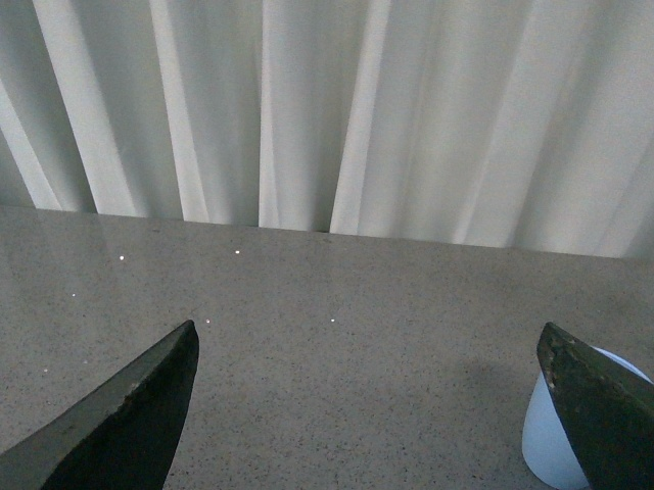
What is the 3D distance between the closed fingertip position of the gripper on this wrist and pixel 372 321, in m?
0.401

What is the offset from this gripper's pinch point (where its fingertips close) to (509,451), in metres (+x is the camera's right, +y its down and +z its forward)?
(0.153, 0.157, 0.258)

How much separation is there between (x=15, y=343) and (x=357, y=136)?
1.573ft

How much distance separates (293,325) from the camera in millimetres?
485

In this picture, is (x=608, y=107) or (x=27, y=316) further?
(x=608, y=107)

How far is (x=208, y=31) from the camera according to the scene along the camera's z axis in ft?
1.710

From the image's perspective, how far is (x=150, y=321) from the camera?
1.582ft

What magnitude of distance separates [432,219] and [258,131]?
1.002 feet

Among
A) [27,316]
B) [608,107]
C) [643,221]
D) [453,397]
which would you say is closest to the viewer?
[453,397]

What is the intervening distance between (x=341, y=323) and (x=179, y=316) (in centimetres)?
19.6

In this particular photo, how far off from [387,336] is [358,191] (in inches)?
9.35

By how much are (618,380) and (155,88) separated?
635mm

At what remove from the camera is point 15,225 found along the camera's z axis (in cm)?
66.4

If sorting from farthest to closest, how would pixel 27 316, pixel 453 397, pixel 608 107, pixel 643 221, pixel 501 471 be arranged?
pixel 643 221 → pixel 608 107 → pixel 27 316 → pixel 453 397 → pixel 501 471

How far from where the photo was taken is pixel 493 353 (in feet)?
1.501

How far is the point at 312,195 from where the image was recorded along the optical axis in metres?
0.637

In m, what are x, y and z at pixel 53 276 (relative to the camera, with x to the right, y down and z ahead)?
(-0.372, 0.034, 0.550)

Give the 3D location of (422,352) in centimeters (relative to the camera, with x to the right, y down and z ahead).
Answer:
(10.7, 11.3, 45.5)

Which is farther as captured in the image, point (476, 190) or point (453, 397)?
point (476, 190)

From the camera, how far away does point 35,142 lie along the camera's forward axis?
61.3cm

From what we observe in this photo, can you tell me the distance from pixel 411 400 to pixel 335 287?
0.631 feet

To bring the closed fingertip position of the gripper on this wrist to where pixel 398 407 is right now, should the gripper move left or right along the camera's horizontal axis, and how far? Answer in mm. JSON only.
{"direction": "right", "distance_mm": 60}

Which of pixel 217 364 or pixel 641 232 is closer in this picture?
pixel 217 364

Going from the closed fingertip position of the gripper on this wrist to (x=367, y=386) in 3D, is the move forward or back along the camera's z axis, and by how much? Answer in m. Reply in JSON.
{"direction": "forward", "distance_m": 0.312}

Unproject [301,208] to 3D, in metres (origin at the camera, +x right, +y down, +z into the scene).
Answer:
(-0.039, -0.067, 0.651)

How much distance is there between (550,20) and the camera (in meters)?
0.476

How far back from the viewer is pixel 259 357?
0.440 meters
